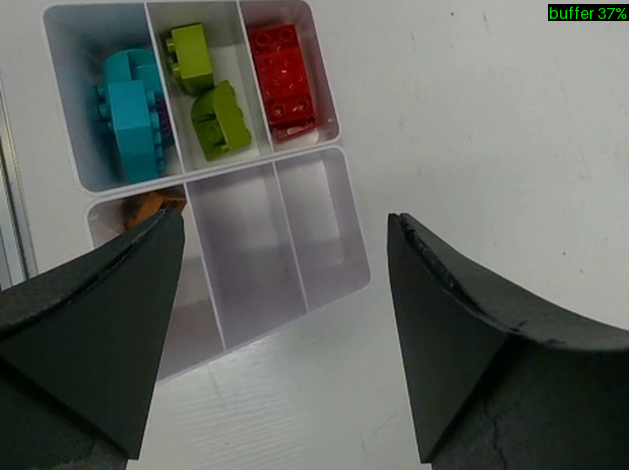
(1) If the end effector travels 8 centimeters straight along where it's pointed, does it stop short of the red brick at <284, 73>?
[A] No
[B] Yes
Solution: B
